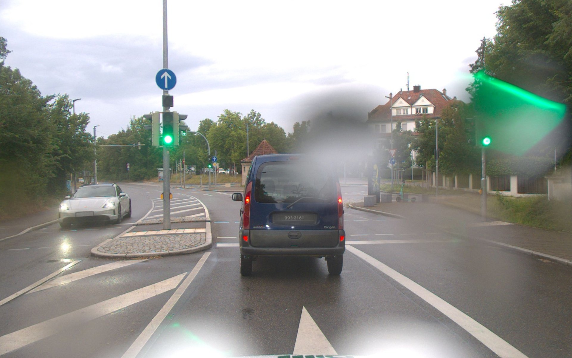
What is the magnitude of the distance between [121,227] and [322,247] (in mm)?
10571

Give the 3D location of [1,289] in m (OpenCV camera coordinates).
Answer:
(-4.28, 1.60, 7.12)

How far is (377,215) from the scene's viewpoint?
18803mm

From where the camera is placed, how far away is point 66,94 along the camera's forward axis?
3780 centimetres

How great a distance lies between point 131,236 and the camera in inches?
502

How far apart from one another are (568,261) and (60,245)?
1116cm

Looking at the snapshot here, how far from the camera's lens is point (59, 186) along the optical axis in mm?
39005

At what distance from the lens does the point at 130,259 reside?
9.13 m

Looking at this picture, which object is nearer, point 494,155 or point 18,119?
point 18,119

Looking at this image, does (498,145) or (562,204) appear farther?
(498,145)

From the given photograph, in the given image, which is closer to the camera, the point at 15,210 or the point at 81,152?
the point at 15,210

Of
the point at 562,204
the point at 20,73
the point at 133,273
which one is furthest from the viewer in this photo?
the point at 20,73

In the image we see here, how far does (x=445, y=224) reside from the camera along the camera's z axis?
14.9 m

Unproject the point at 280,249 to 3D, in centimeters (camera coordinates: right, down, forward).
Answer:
(-15, 102, 697)

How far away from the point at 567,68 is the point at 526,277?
13100 mm

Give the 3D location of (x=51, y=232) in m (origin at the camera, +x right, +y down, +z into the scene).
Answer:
(-7.75, 1.73, 15.60)

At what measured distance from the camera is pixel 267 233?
6955 mm

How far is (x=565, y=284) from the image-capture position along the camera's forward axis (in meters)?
6.98

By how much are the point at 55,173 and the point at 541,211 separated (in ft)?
118

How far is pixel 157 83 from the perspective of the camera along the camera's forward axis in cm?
1350

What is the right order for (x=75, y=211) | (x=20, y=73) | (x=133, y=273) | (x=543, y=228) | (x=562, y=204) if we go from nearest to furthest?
(x=133, y=273) → (x=543, y=228) → (x=562, y=204) → (x=75, y=211) → (x=20, y=73)

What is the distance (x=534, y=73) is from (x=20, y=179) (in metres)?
21.8

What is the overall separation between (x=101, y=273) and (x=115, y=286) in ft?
3.85
